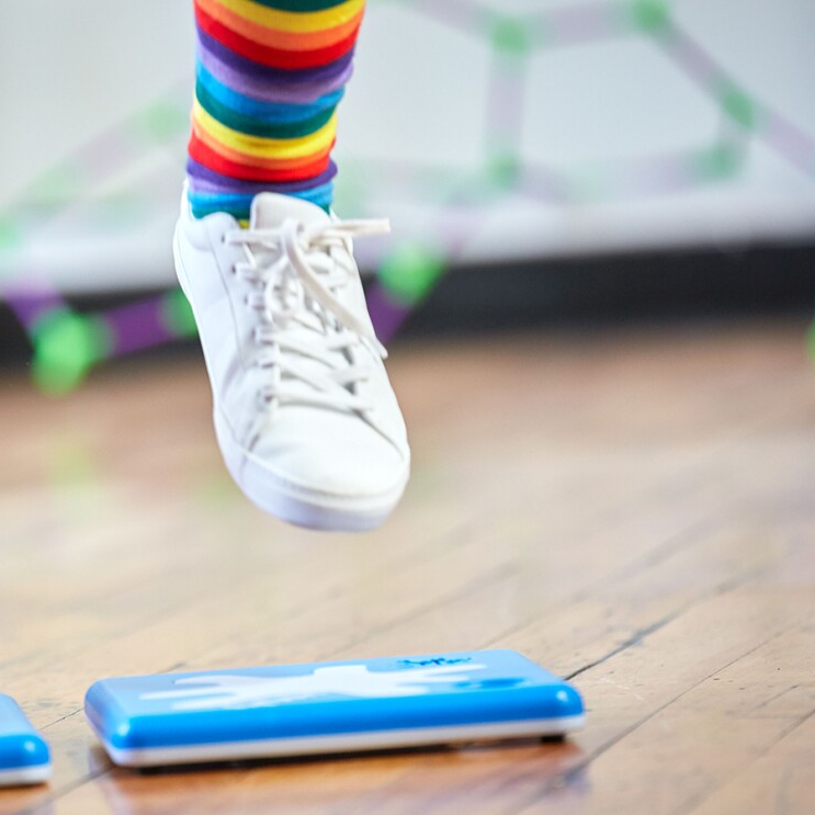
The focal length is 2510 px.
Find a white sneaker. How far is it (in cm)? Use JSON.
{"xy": [294, 363], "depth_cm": 121.8}
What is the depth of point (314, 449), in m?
1.186
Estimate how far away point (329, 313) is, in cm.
123.9
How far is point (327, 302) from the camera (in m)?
1.221
